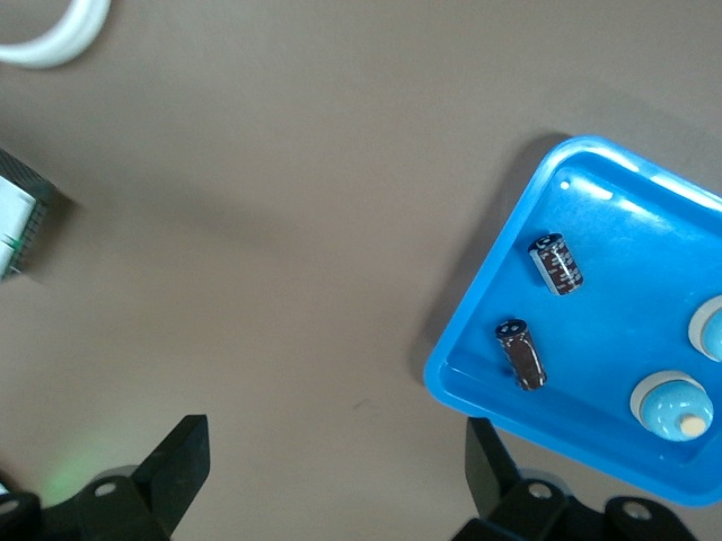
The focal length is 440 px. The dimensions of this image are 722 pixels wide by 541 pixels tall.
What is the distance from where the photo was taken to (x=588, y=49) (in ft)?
1.118

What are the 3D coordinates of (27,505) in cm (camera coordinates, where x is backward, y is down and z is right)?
(-9.9, 5.3, -7.7)

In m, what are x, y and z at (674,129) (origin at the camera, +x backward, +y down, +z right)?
(-0.356, -0.120, 0.254)

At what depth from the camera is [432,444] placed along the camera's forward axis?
463 mm

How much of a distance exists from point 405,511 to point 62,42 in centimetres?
55.3

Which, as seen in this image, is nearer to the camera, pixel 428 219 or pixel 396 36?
pixel 396 36

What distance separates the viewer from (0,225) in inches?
14.57

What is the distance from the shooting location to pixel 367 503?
49.1cm

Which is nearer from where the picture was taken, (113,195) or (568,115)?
(568,115)

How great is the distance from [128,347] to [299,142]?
27.4 centimetres

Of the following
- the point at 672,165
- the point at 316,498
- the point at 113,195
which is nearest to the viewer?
the point at 672,165

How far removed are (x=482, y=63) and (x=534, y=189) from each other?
10.9 cm

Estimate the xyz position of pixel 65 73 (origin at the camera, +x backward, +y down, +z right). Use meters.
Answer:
(-0.365, -0.170, -0.251)

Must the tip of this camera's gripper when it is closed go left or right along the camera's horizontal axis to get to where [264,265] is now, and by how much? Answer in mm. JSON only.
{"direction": "left", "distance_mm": 83}

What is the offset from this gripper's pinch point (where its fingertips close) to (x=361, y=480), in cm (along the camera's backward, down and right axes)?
(-31.8, 16.5, 0.7)

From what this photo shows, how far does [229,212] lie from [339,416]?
0.769 feet

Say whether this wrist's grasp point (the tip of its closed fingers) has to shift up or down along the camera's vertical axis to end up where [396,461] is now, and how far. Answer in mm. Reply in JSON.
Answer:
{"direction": "down", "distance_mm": 139}

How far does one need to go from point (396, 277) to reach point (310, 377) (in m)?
0.137

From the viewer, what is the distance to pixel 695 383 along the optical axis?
40.5 centimetres

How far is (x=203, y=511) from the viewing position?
1.665ft

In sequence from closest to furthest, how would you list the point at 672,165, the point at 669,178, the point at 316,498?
the point at 669,178, the point at 672,165, the point at 316,498

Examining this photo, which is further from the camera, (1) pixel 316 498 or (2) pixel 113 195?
(1) pixel 316 498

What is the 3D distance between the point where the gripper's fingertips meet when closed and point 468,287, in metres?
0.239

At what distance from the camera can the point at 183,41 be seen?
0.352 meters

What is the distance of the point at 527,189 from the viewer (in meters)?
0.345

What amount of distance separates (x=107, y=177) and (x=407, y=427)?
378 millimetres

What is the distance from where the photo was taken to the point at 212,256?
40.9 cm
